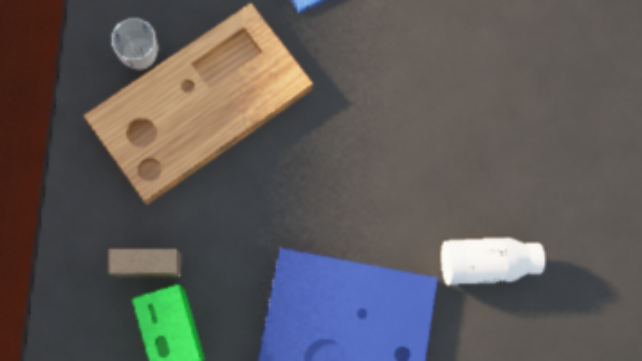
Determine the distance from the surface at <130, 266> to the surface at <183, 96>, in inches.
7 inches.
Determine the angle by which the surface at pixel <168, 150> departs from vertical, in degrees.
89 degrees.
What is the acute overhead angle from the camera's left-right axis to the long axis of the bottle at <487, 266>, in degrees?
3 degrees.
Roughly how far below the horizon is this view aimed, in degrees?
77 degrees.
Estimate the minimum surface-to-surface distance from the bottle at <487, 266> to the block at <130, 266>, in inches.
11 inches.
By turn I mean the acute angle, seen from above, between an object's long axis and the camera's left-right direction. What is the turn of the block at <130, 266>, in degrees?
1 degree.
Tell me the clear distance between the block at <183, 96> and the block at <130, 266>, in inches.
2 inches.
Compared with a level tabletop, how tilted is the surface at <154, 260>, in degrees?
0 degrees.
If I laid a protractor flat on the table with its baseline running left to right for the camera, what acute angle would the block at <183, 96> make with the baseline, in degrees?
37 degrees.
